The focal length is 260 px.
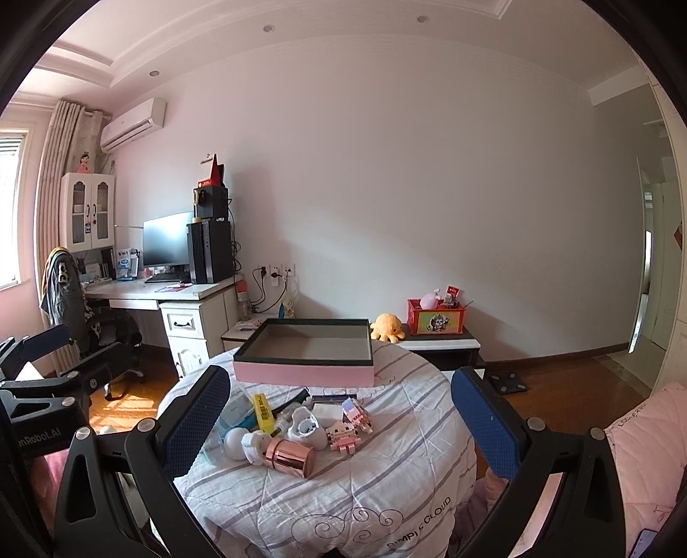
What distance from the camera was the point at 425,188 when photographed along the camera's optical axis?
152.1cm

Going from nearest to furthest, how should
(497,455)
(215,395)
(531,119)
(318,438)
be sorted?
(497,455), (215,395), (318,438), (531,119)

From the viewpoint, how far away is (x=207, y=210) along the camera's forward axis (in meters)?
1.387

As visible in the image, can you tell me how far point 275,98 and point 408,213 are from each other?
1.249m

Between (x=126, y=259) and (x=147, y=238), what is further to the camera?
(x=126, y=259)

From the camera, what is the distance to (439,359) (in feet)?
4.518

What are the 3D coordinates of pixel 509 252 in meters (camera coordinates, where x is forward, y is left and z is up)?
(1.537, -1.177, 0.289)

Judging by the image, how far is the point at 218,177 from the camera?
1.417 metres

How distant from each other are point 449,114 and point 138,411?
9.352ft

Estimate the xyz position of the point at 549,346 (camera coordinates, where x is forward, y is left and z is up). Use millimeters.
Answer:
(1636, -1743, -433)

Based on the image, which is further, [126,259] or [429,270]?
[126,259]

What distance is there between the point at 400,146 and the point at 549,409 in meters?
1.951

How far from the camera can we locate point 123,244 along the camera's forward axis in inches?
71.55

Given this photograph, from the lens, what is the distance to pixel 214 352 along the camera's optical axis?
1.364 meters

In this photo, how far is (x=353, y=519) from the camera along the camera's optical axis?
0.702 ft

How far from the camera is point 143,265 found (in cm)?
164.0

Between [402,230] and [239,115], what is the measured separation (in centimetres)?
143.9

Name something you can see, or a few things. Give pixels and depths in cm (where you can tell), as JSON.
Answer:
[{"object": "striped cloth", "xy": [387, 485], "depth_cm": 25.7}, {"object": "red box", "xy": [435, 319], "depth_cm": 147.0}, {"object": "white heart-shaped case", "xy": [305, 428]}, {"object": "yellow marker", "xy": [263, 413], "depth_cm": 37.2}, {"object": "rose-gold cylinder", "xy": [290, 458], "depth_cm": 27.3}, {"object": "orange plush", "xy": [387, 328], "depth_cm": 142.2}]
